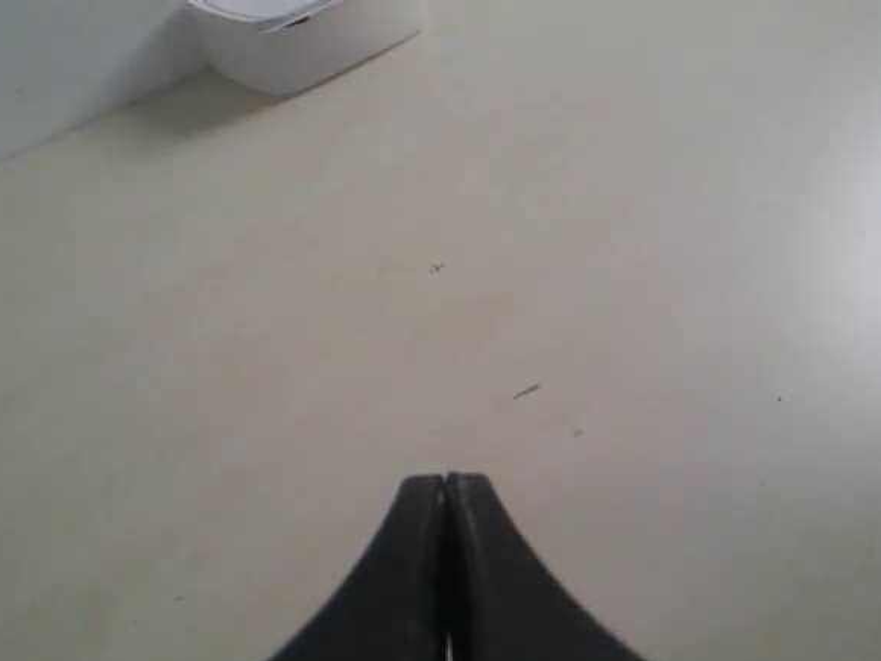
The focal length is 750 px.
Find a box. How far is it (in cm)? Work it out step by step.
Location: (304, 29)
Edge pixels: (202, 47), (392, 47)
Span in the image = 392 - 202 = 190 px
Physical span: about 16.0 cm
Distance from the camera = focal length * physical span / span in the image = 750 * 16.0 / 190 = 63.2 cm
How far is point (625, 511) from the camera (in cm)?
28.4
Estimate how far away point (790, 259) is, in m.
0.37
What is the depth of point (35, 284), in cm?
45.9
